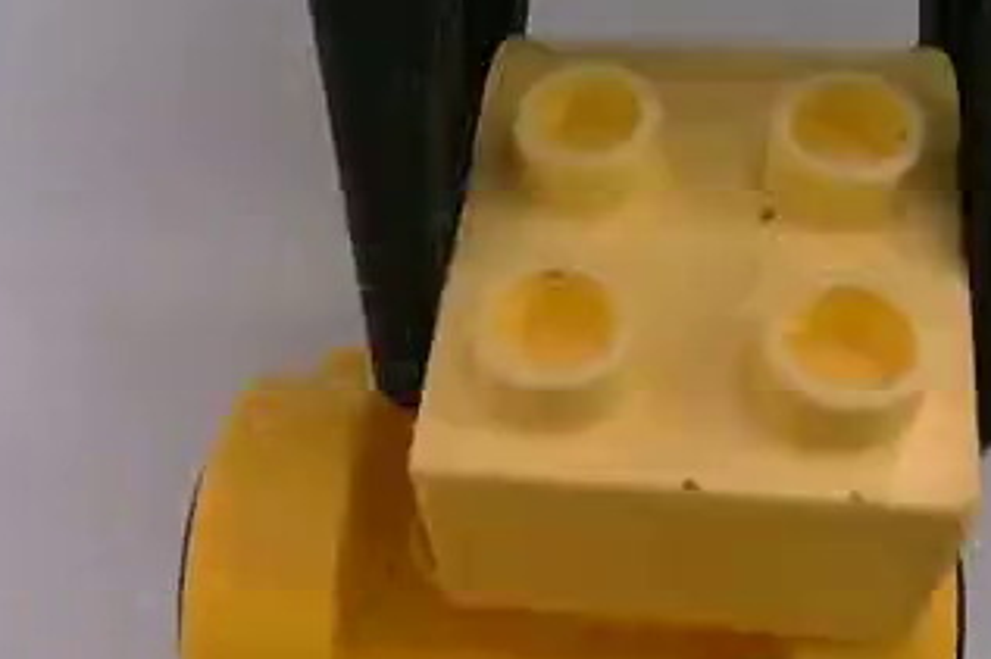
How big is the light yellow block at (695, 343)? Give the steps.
True span ≈ 3.9 cm
Edges: (691, 623), (700, 52)
Span in pixels = √((700 - 691)² + (623 - 52)²) = 571 px
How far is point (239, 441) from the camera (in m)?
0.093
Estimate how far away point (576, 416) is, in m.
0.070
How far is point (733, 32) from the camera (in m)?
0.173
